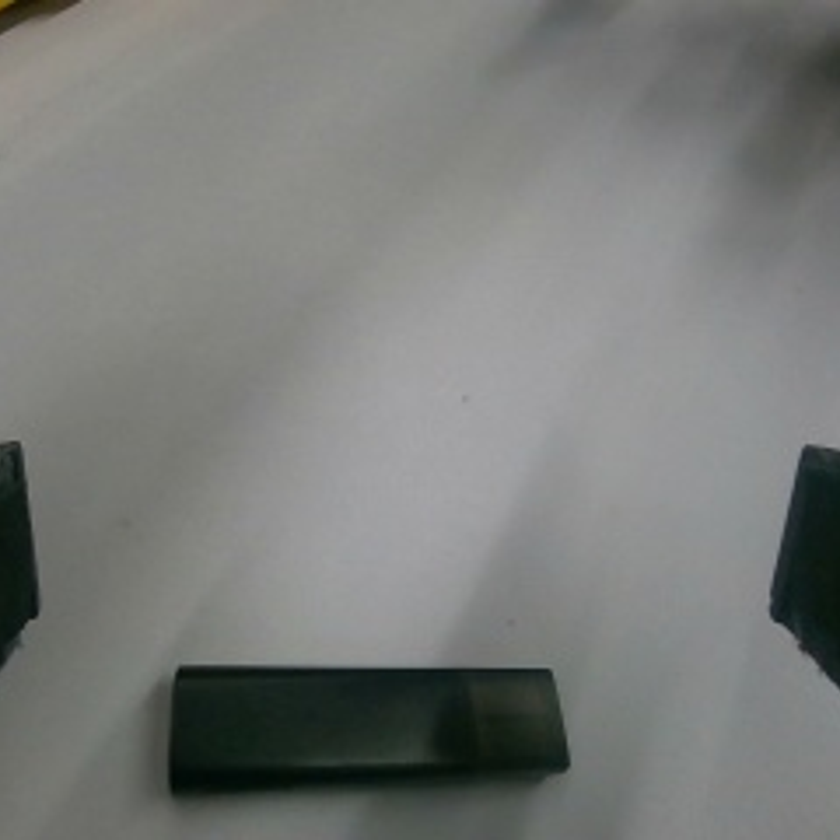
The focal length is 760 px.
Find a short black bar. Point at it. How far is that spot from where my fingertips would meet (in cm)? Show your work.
Where the fingertips would meet: at (401, 470), depth ≈ 11.4 cm
Short black bar: at (278, 726), depth ≈ 11.5 cm
Ahead = object depth - fingertip depth = 11.5 - 11.4 = 0.1 cm
Right of the fingertips ≈ -1.8 cm
Down from the fingertips ≈ 3.9 cm
Straight-line distance = √(ahead² + right² + down²) = √(0.1² + (-1.8)² + 3.9²) = 4.3 cm
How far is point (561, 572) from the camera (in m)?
0.146
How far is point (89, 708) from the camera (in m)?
0.123
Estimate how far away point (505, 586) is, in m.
0.143
